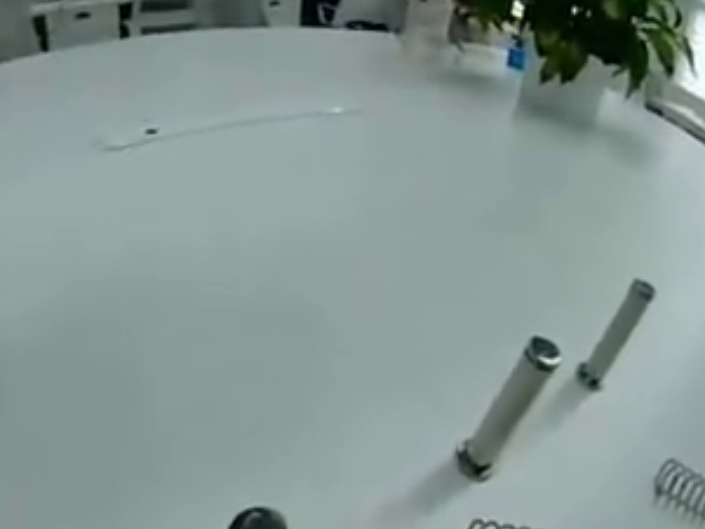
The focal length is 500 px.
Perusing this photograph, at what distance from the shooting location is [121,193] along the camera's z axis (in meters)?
0.296

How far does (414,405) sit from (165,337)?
0.351 feet

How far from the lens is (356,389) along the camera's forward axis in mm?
193

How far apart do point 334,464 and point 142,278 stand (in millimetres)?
133

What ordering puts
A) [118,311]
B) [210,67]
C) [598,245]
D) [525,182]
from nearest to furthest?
[118,311], [598,245], [525,182], [210,67]

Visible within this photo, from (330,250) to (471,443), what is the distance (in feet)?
0.456

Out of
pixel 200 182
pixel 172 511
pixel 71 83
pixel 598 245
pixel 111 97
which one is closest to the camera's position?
pixel 172 511

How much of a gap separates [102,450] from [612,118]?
3.841ft

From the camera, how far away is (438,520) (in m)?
0.150

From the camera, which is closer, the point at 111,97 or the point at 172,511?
the point at 172,511

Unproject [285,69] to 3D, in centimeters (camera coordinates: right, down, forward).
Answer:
(-8.3, -27.9, 66.4)

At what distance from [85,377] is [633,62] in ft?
2.783

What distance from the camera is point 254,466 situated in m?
0.154

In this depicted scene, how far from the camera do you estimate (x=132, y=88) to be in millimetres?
521

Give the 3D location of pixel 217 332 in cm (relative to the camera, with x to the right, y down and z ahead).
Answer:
(-5.7, 2.9, 20.5)

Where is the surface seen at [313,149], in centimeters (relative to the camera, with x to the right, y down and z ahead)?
(-2.9, -9.5, 40.3)

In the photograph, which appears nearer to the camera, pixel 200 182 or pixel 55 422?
pixel 55 422

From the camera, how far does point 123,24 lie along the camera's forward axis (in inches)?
96.07

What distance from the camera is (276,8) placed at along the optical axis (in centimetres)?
294.3

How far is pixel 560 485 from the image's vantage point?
0.171 metres

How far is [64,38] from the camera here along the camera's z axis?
2.230 m

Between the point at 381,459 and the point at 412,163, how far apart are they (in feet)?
0.961

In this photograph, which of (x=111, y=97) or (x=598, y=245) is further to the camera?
(x=111, y=97)
